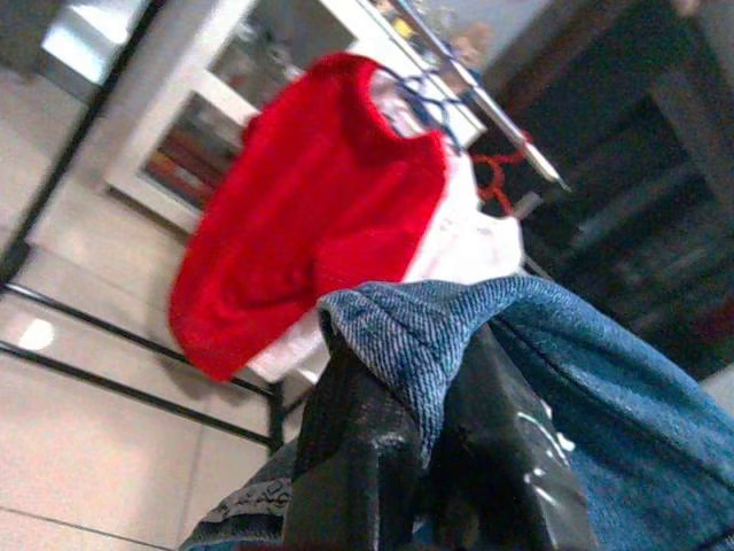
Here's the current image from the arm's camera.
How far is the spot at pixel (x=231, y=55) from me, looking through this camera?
About 1.077 m.

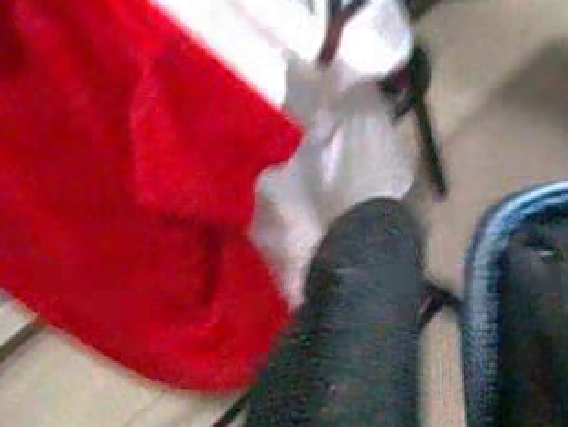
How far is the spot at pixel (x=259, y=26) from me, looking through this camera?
About 0.627 m.

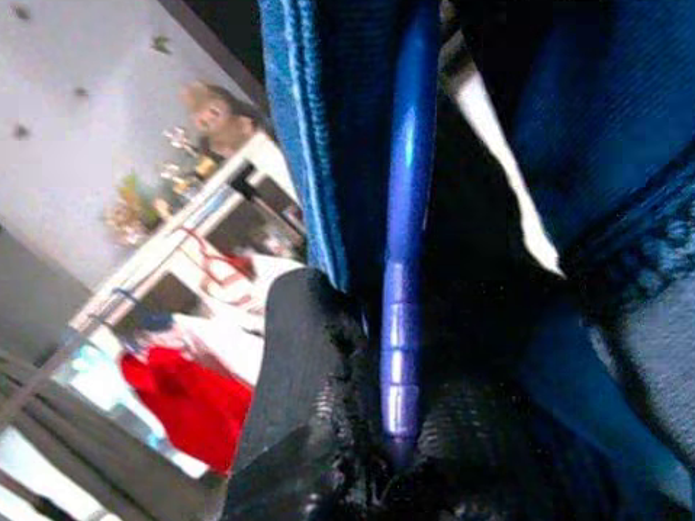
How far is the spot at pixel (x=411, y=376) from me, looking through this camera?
About 0.064 m.

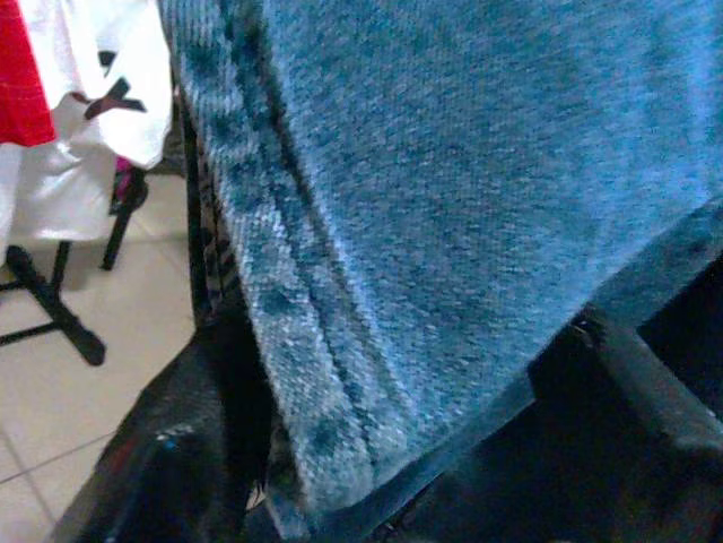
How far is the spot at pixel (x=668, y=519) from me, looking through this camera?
About 0.060 m.

